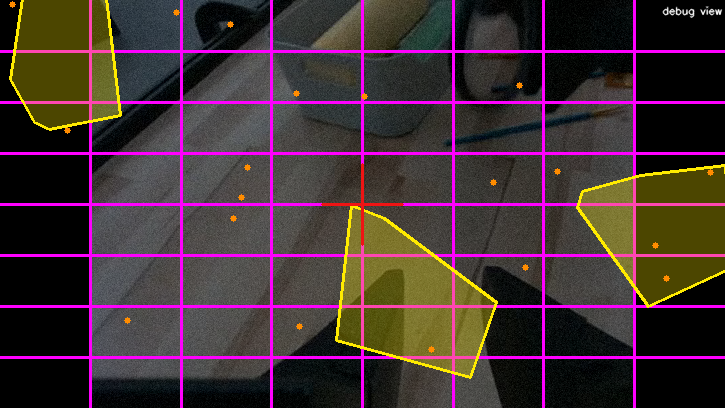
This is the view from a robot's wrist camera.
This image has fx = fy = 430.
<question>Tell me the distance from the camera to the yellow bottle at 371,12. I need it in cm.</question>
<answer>38 cm.</answer>
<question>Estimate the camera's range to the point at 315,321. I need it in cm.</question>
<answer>28 cm.</answer>
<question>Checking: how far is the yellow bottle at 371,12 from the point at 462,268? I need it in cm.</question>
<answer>24 cm.</answer>
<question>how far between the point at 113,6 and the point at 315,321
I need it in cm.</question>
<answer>373 cm.</answer>
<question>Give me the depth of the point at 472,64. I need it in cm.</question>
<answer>44 cm.</answer>
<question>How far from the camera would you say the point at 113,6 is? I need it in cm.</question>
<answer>324 cm.</answer>
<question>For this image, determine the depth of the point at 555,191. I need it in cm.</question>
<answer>31 cm.</answer>
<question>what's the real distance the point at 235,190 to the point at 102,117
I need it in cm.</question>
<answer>224 cm.</answer>
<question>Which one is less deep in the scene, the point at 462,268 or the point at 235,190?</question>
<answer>The point at 462,268.</answer>
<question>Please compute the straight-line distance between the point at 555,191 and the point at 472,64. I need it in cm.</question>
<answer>19 cm.</answer>
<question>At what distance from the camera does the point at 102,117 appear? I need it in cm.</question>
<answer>224 cm.</answer>
